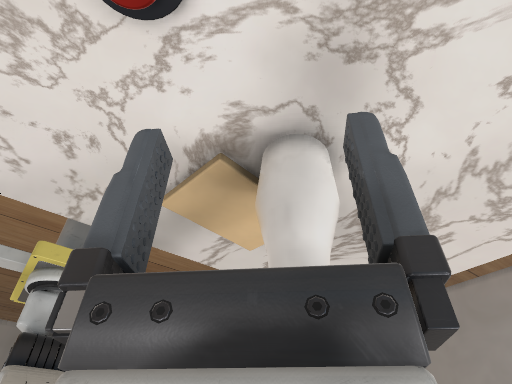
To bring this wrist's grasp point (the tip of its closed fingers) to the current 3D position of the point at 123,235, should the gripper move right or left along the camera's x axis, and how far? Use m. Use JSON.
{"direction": "left", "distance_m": 0.037}

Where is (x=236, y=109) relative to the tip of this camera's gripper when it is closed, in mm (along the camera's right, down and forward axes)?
(-25, -86, 302)

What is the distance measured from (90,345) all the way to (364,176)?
8.1 centimetres

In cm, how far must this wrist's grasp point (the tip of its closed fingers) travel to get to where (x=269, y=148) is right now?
34.0

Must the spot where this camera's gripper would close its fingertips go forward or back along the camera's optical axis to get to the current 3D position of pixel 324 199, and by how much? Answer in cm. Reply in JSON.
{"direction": "forward", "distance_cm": 25.6}

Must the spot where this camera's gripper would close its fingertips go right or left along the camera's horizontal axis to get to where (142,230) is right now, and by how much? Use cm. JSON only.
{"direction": "left", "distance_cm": 3.5}

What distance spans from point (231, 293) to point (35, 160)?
1.840 ft

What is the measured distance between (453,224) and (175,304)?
68.1cm

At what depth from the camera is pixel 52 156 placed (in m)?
0.504

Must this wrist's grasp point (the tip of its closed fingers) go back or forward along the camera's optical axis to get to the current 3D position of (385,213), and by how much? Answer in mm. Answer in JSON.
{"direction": "back", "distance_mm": 39}

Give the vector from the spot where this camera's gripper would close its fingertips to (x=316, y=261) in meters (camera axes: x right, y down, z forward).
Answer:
(0.063, 0.093, 0.211)

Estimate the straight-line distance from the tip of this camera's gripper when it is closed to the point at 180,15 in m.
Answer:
0.277

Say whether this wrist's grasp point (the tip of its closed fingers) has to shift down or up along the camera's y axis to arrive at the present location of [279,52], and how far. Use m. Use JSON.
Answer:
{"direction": "up", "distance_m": 0.135}

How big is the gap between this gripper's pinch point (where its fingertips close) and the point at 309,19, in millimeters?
270

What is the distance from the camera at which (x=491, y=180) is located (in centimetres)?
52.7

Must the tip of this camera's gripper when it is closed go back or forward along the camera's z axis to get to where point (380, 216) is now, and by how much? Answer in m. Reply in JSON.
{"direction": "back", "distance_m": 0.040}

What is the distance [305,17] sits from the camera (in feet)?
1.115

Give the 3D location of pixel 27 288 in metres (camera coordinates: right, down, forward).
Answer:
(-0.406, 0.172, 0.588)

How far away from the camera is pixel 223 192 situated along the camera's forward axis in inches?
21.06

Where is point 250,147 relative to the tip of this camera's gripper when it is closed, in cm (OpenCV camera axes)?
(-0.7, -4.4, 35.3)
